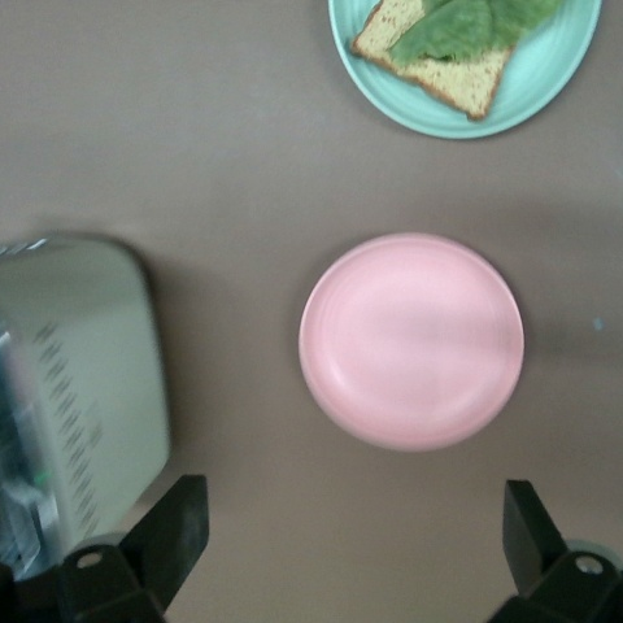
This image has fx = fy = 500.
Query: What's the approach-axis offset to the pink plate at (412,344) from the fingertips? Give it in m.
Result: 0.31 m
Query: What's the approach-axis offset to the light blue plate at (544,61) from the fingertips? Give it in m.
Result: 0.25 m
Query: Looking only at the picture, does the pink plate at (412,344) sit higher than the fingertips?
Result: Yes
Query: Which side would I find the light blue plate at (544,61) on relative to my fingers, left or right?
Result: Right
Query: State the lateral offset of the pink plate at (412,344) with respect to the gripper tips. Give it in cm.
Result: Right by 3 cm
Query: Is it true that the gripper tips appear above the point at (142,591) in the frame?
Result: Yes
